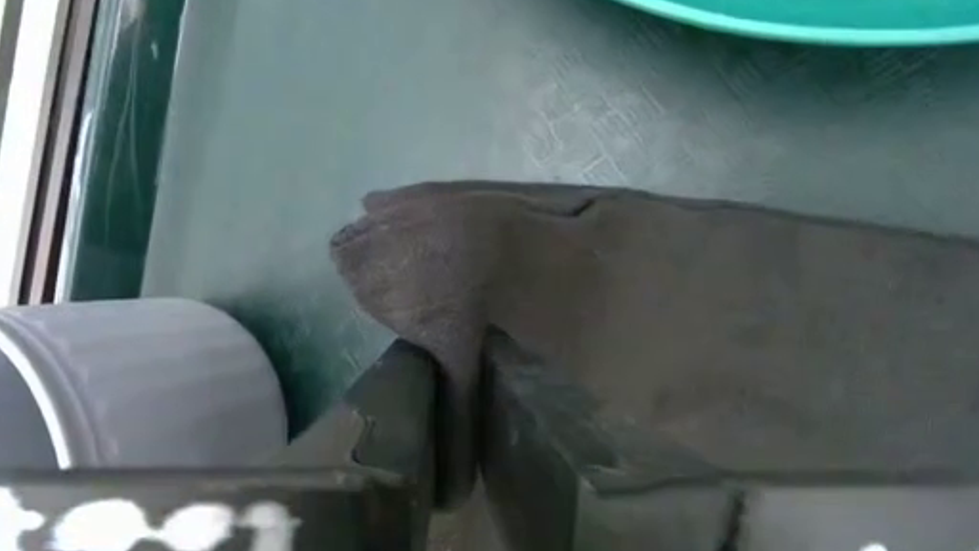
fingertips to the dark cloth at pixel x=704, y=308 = 3.2 inches
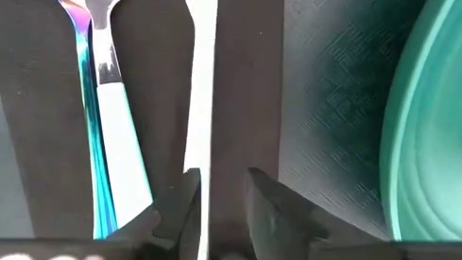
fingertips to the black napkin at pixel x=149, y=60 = 2.4 inches
